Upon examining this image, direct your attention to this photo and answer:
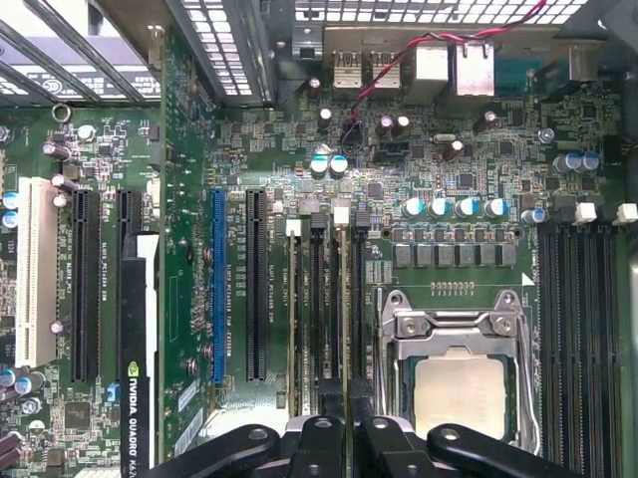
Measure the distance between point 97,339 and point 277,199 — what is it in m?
0.11

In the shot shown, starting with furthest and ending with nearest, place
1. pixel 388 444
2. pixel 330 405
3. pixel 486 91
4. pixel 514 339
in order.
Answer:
pixel 514 339
pixel 486 91
pixel 330 405
pixel 388 444

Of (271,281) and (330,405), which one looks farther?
(271,281)

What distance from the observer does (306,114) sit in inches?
7.74

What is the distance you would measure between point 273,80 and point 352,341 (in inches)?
5.04

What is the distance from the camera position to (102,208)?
192mm

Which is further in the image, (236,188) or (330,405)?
(236,188)

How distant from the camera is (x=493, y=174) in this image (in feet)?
0.65

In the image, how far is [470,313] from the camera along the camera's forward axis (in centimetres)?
19.0

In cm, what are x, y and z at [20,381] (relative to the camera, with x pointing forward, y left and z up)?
(18.0, 13.7, -6.3)

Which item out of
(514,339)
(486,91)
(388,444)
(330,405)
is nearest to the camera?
(388,444)

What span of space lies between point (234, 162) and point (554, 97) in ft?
0.53

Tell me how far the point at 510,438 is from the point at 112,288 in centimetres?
20.5

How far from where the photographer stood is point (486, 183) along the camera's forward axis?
0.647 feet

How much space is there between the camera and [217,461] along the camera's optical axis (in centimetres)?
8.5

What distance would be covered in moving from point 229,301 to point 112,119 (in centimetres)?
10.7

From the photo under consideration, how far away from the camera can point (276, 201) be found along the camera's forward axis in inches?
7.64

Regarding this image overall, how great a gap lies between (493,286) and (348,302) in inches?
2.89

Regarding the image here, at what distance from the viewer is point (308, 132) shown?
0.20 meters

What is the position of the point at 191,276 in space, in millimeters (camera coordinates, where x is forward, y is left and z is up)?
(148, 47, -12)

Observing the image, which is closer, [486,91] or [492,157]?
[486,91]

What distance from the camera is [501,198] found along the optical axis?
0.20m

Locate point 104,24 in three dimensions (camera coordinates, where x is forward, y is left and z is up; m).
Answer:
(0.206, 0.113, 0.117)
